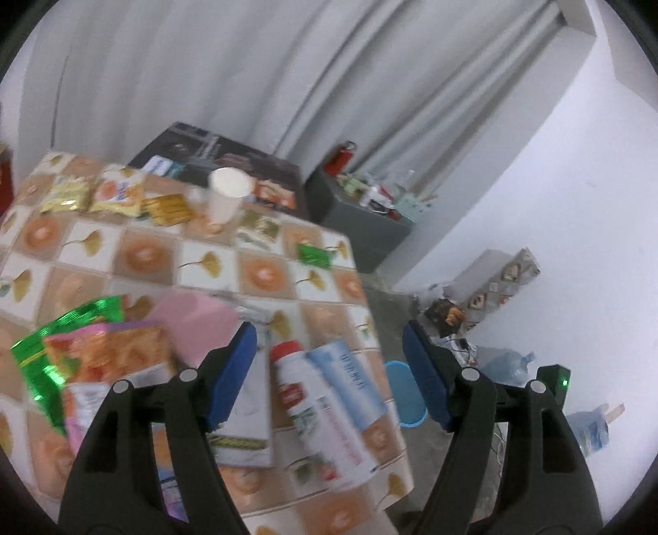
[request] Tell me if the spot at (286,207) is farther away than the spot at (248,209).
A: Yes
B: No
[reply] A
[request] Measure the pale blue carton @ (350,383) to the table @ (263,272), straight line.
A: 1.0 in
B: 4.2 in
C: 8.9 in
D: 2.0 in
[reply] C
[request] The table @ (263,272) — depth?
A: 16.3 in
B: 114.2 in
C: 59.6 in
D: 31.1 in
[reply] A
[request] Give the depth of the pale blue carton @ (350,383) relative to the camera.
A: 12.3 in
B: 19.1 in
[reply] A
